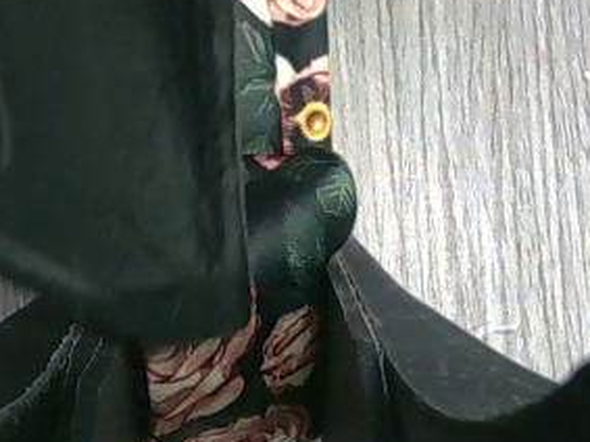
How far away does the spot at [286, 84] sit from the point where this was shot? Answer: Approx. 11.7 cm
Does the spot at [295, 130] or the spot at [488, 405] sit farther from the camera? Answer: The spot at [295, 130]
Between the spot at [509, 222] and the spot at [488, 405], what's the distance? Answer: Approx. 9.4 cm
From the camera, how far is the spot at [509, 222]? Answer: Approx. 16.0 cm
What depth does the camera see the spot at [65, 90] at? Answer: Approx. 6.9 cm
In this picture, how far from the camera is the spot at [586, 101]? Answer: Approx. 16.2 cm
